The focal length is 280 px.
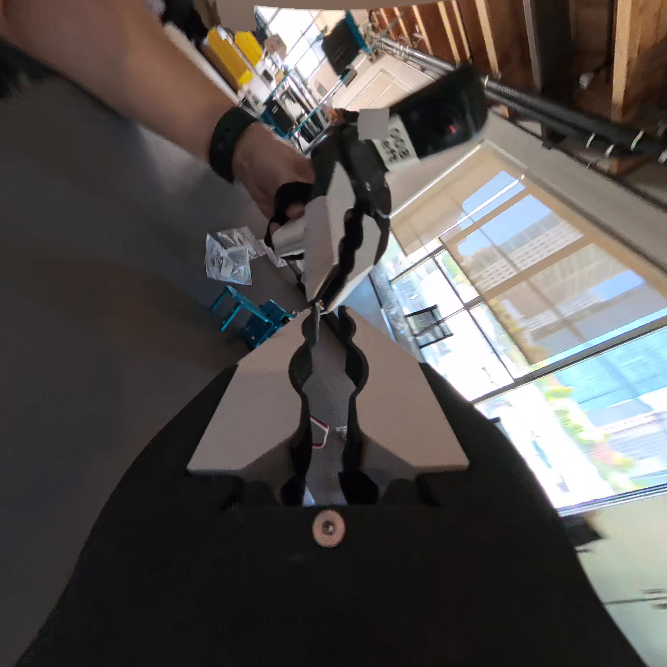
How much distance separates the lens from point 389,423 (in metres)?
0.07

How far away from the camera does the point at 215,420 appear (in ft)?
0.25

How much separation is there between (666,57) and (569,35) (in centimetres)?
105.7

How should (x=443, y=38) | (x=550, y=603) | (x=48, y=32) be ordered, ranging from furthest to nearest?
(x=443, y=38)
(x=48, y=32)
(x=550, y=603)

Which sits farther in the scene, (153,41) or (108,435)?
(153,41)

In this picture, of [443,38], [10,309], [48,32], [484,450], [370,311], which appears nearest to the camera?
[484,450]

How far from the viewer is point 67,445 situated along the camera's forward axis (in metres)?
0.12

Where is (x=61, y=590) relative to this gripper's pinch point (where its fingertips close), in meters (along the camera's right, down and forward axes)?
(-0.096, 0.105, -0.053)

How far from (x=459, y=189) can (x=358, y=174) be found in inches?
210.55

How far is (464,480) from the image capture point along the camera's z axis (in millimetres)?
62

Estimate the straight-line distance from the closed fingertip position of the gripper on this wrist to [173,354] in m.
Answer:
0.11

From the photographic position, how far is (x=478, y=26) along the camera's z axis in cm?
389.5

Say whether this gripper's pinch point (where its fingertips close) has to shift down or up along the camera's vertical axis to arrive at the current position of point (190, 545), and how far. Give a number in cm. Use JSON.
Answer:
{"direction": "down", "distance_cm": 5.0}

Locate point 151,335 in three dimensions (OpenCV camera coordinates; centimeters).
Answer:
(-11.6, 0.1, 17.8)

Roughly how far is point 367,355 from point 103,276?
0.18m

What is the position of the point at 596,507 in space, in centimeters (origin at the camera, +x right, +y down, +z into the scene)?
(220.2, 145.9, 234.4)

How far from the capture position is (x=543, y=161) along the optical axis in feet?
12.17

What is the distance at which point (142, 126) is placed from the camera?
0.29 metres

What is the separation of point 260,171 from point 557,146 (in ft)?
15.25

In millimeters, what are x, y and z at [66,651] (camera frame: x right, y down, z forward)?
(-36, 44, 38)

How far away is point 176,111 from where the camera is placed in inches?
9.79

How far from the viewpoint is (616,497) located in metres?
2.36

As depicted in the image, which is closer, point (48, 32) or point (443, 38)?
point (48, 32)

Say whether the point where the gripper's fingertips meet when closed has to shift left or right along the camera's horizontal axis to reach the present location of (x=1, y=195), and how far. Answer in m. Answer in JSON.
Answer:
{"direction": "left", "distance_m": 0.178}

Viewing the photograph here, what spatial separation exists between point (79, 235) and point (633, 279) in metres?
4.19

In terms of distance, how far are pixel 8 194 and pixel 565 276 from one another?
168.11 inches

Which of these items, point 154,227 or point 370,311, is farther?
point 370,311
